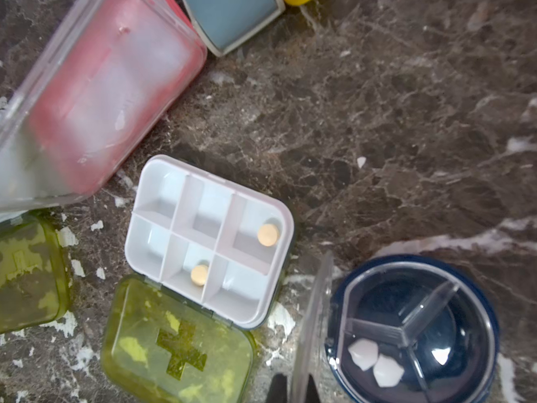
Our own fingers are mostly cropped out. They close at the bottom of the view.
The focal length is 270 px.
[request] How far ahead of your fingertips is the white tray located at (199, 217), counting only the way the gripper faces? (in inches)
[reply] 2.9
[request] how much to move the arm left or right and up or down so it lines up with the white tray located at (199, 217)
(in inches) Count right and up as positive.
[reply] (-2.0, 1.2)
